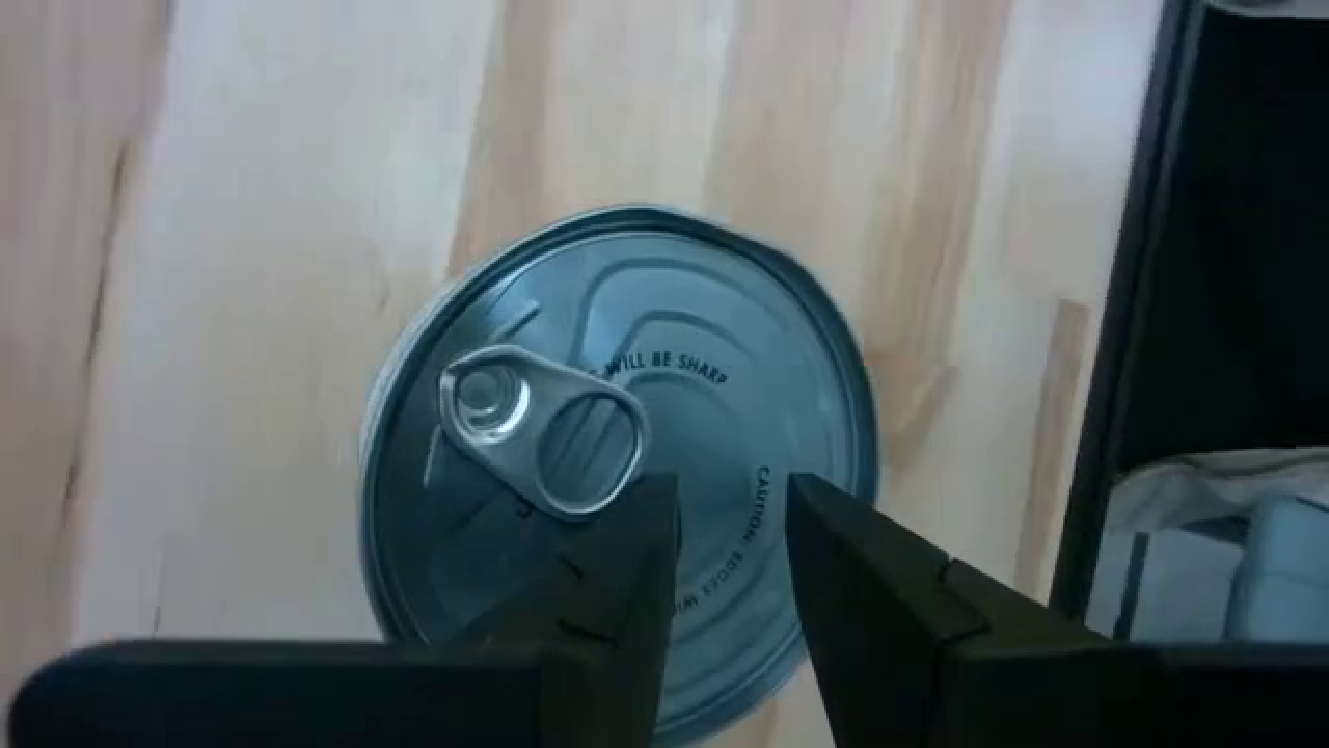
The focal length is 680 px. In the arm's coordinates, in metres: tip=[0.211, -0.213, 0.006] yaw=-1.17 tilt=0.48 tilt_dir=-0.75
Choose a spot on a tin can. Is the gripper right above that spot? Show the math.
Tin can: at (619, 449)
Going straight down, the gripper lands at: (715, 488)
Offset right in the picture ≈ -0.016 m
Offset up in the picture ≈ 0.008 m
Picture right, in the arm's axes = (cos(yaw), sin(yaw)) = (cos(-1.17), sin(-1.17)) = (0.390, -0.921)
Picture up, in the arm's axes = (-sin(yaw), cos(yaw)) = (0.921, 0.390)
Move = offset right * picture right + offset up * picture up = -0.016 * (0.390, -0.921) + 0.008 * (0.921, 0.390) = (0.001, 0.018) m
Target = tip + move = (0.211, -0.213) + (0.001, 0.018) = (0.212, -0.195) m
Distance to move = sqrt(0.001^2 + 0.018^2) = 0.018 m
Lined up (within 0.02 m)? 0.018 < 0.02, so yes
